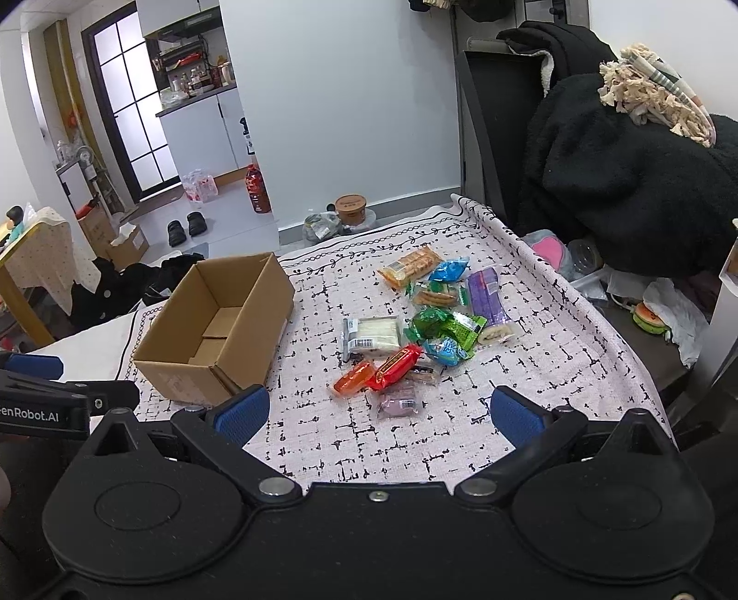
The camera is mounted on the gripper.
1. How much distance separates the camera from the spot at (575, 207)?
40 centimetres
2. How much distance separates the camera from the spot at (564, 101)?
40 centimetres
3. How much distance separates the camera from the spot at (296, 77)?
114 centimetres
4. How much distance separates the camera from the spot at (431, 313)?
41 centimetres
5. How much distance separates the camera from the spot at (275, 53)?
104 centimetres
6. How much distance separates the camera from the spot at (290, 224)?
156 centimetres
